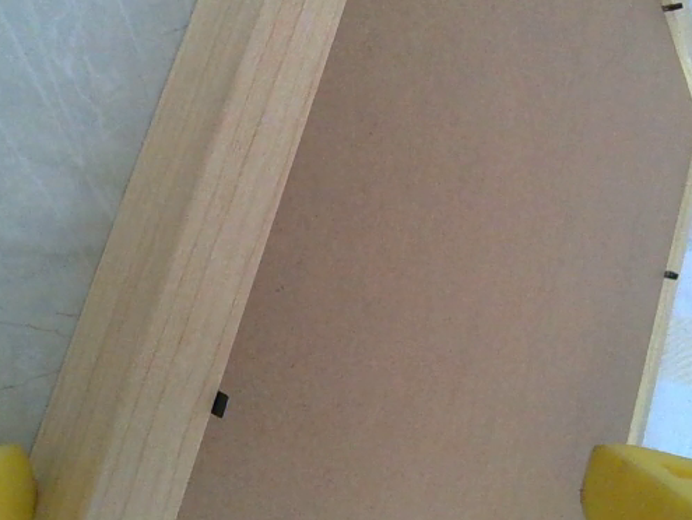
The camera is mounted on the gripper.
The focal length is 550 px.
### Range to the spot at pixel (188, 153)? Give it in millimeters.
99 mm from the camera.

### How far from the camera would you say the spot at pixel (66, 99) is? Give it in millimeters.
96 mm, roughly.

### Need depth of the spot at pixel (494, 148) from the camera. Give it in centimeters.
20.4 cm, roughly.

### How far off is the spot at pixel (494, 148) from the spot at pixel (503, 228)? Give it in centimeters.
About 3.1 cm apart.

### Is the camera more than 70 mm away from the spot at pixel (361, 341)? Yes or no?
Yes

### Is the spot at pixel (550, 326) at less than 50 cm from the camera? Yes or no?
Yes

